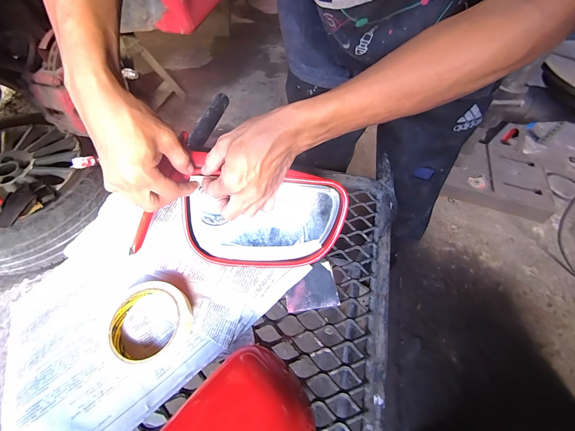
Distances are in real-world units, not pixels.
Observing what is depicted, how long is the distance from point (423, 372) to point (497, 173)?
3.063 ft

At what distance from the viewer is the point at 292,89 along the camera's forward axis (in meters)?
0.464

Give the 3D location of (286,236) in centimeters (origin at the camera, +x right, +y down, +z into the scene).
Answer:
(-0.1, 2.6, 33.5)

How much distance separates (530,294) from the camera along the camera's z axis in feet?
3.103

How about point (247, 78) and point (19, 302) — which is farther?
point (247, 78)

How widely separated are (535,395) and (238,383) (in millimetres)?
924

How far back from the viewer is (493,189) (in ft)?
3.603

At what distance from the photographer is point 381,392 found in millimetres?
298

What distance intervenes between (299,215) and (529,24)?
25.1 centimetres

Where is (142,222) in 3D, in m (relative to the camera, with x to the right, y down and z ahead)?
(-0.171, 0.009, 0.311)

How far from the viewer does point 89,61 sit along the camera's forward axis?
20.9 centimetres

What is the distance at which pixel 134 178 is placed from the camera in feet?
0.769

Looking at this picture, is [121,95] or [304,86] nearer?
[121,95]

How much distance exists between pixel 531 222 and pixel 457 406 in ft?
2.810

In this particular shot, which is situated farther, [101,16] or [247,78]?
[247,78]

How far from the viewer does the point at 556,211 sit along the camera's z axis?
1070mm

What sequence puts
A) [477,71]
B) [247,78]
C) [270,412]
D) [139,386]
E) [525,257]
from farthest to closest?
[247,78]
[525,257]
[139,386]
[270,412]
[477,71]

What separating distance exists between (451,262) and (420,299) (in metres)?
0.209

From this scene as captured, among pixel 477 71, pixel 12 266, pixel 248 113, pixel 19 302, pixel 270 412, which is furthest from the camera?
pixel 248 113

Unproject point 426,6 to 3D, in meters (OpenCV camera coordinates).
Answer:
(0.142, -0.213, 0.269)

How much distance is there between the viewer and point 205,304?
1.109 ft

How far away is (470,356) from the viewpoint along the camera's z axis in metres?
0.809

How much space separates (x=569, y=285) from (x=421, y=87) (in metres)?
1.245
